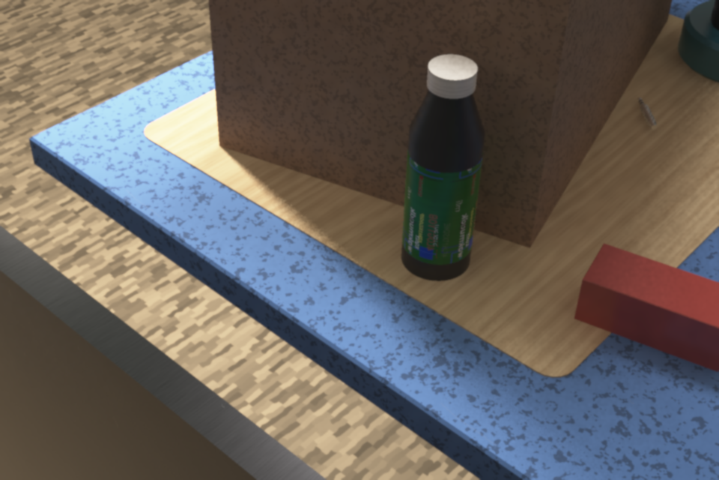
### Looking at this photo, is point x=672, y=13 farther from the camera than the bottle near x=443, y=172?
yes

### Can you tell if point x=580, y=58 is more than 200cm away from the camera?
no

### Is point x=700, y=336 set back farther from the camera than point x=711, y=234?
no

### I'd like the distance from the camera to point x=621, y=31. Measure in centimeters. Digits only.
82.1

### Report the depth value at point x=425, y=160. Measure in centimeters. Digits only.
67.3

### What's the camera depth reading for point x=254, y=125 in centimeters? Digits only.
81.8

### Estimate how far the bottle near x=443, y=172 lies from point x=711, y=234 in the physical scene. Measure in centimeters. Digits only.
23.2

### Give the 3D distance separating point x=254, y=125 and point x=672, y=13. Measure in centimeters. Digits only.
45.9

